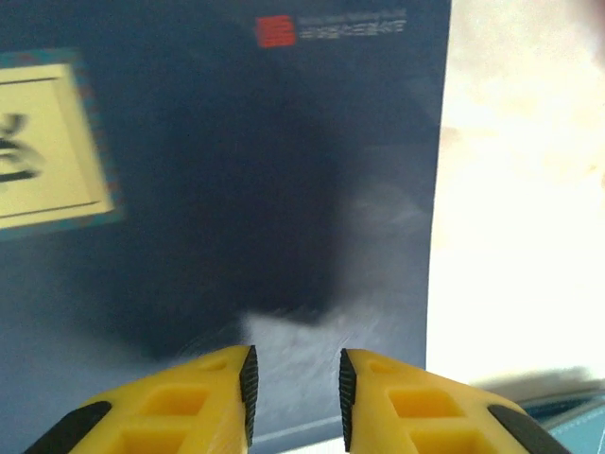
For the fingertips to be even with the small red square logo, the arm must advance 0.029 m.
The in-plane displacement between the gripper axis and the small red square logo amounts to 0.006 m to the left and 0.076 m up.
